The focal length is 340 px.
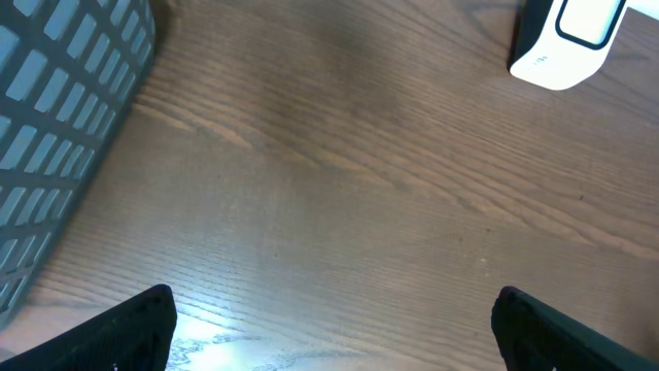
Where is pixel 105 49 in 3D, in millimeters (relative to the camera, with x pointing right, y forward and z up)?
(-151, 220, 91)

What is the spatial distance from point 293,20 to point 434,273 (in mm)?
328

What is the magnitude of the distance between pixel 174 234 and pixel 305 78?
212mm

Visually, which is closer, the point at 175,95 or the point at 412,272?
the point at 175,95

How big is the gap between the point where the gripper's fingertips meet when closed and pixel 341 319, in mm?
285

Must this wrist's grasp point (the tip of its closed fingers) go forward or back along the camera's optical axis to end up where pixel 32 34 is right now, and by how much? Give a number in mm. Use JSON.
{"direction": "forward", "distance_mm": 59}

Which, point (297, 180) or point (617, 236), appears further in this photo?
point (617, 236)

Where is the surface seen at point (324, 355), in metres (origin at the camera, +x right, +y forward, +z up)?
(-0.007, 0.351, -0.177)

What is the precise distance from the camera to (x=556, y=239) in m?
0.428

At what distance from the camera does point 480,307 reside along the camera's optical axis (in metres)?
0.395

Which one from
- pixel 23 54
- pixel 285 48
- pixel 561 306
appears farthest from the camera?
pixel 561 306

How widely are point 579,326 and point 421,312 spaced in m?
0.333

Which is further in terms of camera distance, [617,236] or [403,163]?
[617,236]

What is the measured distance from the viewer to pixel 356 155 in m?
0.376

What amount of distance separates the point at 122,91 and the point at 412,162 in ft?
0.970

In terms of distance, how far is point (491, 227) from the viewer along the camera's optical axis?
1.336ft

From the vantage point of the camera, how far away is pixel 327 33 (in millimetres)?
379

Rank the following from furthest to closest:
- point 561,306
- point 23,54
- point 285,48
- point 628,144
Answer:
point 628,144, point 561,306, point 285,48, point 23,54

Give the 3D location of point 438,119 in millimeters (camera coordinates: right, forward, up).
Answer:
(128, 402, 81)

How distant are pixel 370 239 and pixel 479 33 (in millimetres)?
299

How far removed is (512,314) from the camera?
8.6cm

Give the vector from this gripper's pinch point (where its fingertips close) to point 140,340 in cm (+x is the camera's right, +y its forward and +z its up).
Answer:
(-4.7, -1.2, -0.5)

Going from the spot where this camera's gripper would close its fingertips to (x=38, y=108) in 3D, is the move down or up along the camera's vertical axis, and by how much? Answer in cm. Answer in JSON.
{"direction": "up", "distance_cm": 7.6}

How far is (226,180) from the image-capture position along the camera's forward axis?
34.3 centimetres

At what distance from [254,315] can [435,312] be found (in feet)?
0.662

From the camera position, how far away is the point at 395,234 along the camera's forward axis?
379 millimetres

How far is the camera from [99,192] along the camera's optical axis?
316 millimetres
